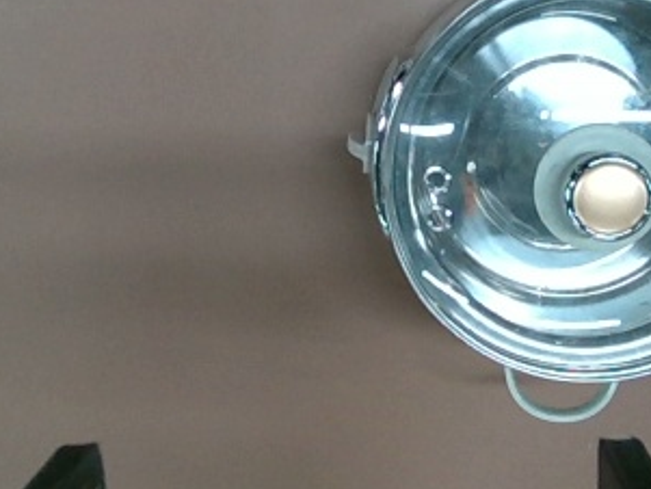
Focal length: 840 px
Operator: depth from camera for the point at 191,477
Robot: 68.1 cm
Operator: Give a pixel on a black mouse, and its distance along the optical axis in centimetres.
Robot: Not in this picture
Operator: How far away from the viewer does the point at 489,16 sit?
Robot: 46.2 cm
